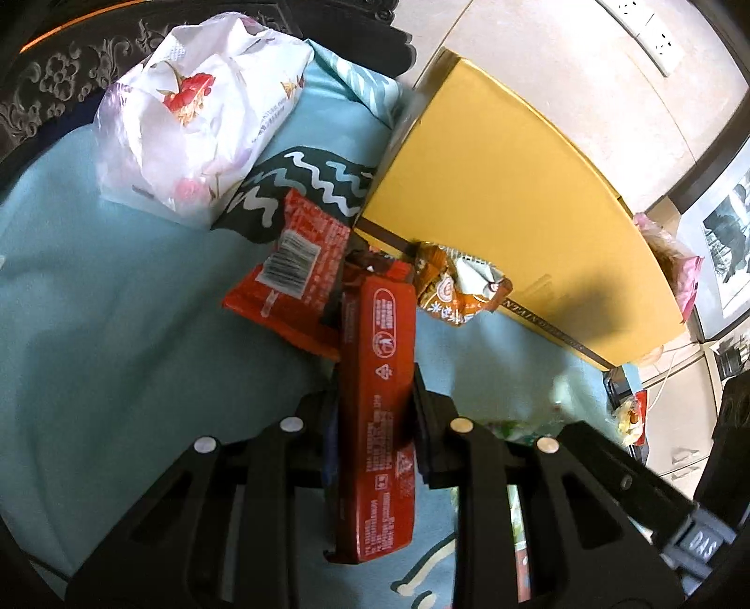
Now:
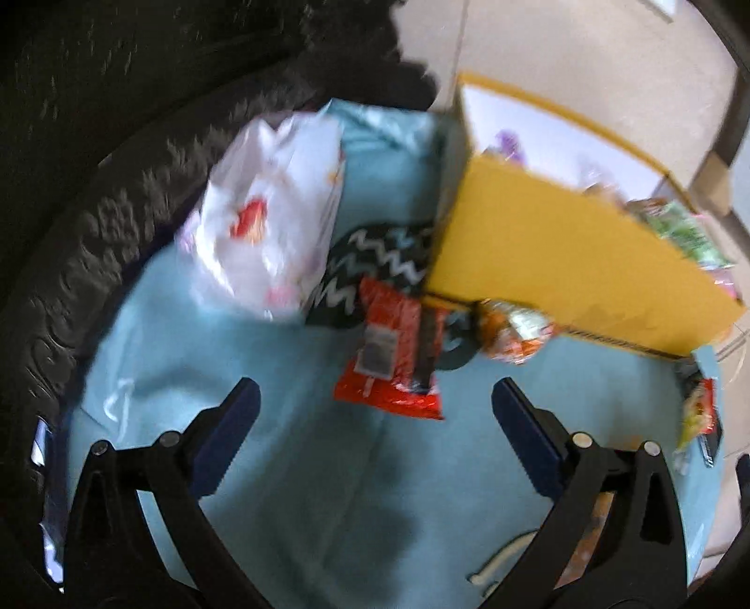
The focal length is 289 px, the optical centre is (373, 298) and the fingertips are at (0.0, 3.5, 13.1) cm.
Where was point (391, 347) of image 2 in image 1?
[307, 260]
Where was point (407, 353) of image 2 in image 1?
[326, 273]
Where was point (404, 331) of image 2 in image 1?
[327, 249]
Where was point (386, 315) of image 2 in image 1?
[309, 226]
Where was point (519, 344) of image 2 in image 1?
[458, 298]
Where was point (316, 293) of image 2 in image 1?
[232, 197]
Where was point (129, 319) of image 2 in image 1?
[27, 187]
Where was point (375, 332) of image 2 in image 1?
[291, 239]
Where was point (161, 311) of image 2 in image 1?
[61, 187]
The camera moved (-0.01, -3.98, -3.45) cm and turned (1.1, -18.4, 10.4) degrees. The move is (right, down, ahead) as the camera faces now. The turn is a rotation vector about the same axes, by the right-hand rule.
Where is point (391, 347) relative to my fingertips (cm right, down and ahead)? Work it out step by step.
Match in image 1: (307, 260)
Lens distortion: small
Corrected for the turn = (307, 260) rotated by (-1.1, 18.4, -10.4) degrees = (395, 270)
Parallax in y = 270 - 347 = -77 px
Pixels from centre = 270 - 298 = -28 px
Depth = (focal length × move down - pixels from centre × move ahead) / parallax = (289 × (-3.98) - (-28) × (-3.45)) / (-77) = (-1150.22 - 96.6) / (-77) = -1246.82 / (-77) = 16.2 cm
Right of the camera = (x - centre x) × depth / focal length = (391 - 373) × 16.2 / 289 = 1.0 cm
Down from the camera = (y - centre y) × depth / focal length = (347 - 298) × 16.2 / 289 = 2.7 cm
From the fingertips = (right, down, depth) - fingertips = (1.0, 2.7, 16.2) - (0.0, 3.5, 13.1) = (1.0, -0.8, 3.1) cm
Between the fingers? no
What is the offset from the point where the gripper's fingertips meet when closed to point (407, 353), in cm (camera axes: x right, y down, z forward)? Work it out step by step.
Match in image 1: (326, 273)
Lens distortion: small
Corrected for the turn = (326, 273) rotated by (-1.1, 18.4, -10.4) degrees = (416, 279)
Parallax in y = 279 - 353 = -74 px
Pixels from centre = 279 - 298 = -19 px
Depth = (focal length × move down - pixels from centre × move ahead) / parallax = (289 × (-3.98) - (-19) × (-3.45)) / (-74) = (-1150.22 - 65.55) / (-74) = -1215.77 / (-74) = 16.4 cm
Right of the camera = (x - centre x) × depth / focal length = (407 - 373) × 16.4 / 289 = 1.9 cm
Down from the camera = (y - centre y) × depth / focal length = (353 - 298) × 16.4 / 289 = 3.1 cm
From the fingertips = (right, down, depth) - fingertips = (1.9, 3.1, 16.4) - (0.0, 3.5, 13.1) = (1.9, -0.4, 3.3) cm
Between the fingers? no
